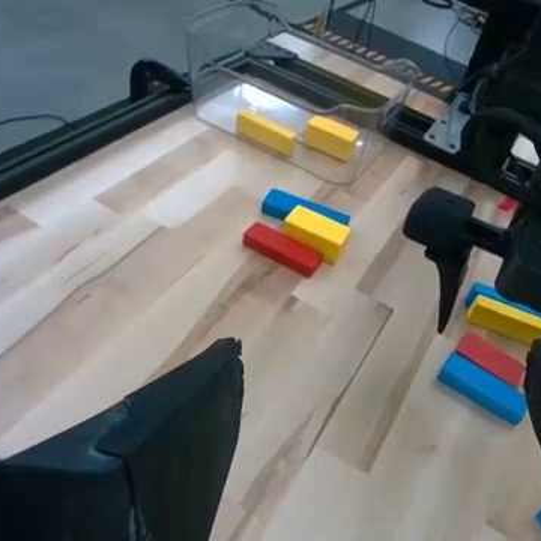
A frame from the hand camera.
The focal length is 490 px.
Is the blue block at column 463, row 376 to the gripper's left or to its right?
right
how much distance between gripper fingers and the yellow block at column 313, row 230
Use inches. A rough figure will do.
roughly 14 in
Would moving the gripper 10 in in its pointing direction leave it still before the red block at column 266, row 241?
yes
How far sideways must you move the gripper to be aligned with the red block at column 266, row 241, in inches? A rough figure will do.
left: 3 in
Give the along-axis distance from the fingertip plane to the blue block at column 463, row 376. Use inches. A rough figure will do.
roughly 10 in
